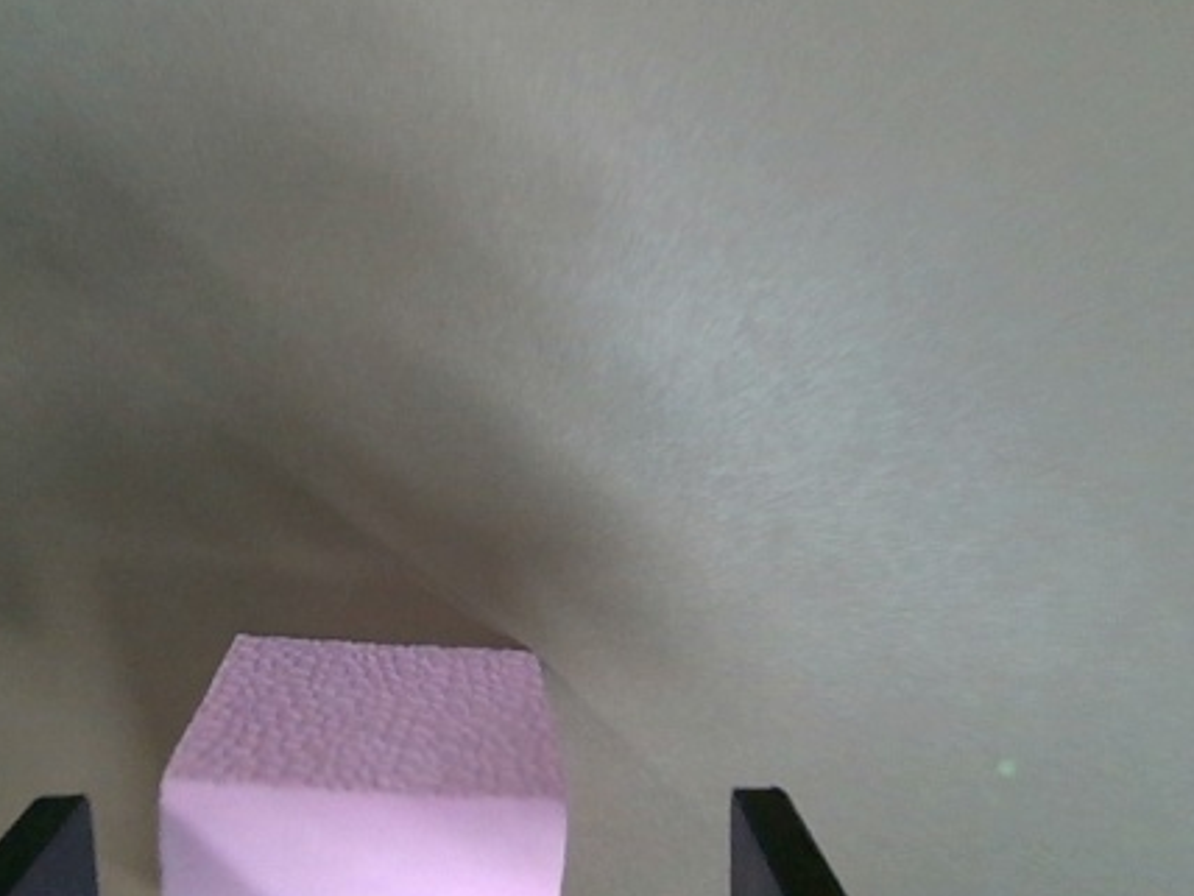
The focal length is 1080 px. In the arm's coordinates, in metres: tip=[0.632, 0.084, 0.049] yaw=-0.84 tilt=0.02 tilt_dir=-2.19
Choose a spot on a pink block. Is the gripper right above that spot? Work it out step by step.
Pink block: pixel (366, 830)
Where the gripper would land: (414, 805)
Error right in the image: about -0.008 m
Error up in the image: about -0.003 m
Image right, in the arm's axes = (cos(yaw), sin(yaw)) = (cos(-0.84), sin(-0.84)) = (0.667, -0.745)
Image up, in the arm's axes = (-sin(yaw), cos(yaw)) = (0.745, 0.667)
Move = error right * image right + error up * image up = -0.008 * (0.667, -0.745) + (-0.003) * (0.745, 0.667) = (-0.008, 0.004) m
Goal = tip + move = (0.632, 0.084) + (-0.008, 0.004) = (0.624, 0.088) m
Length of the move = sqrt((-0.008)^2 + 0.004^2) = 0.009 m
Lined up (within 0.02 m)? 0.009 < 0.02, so yes
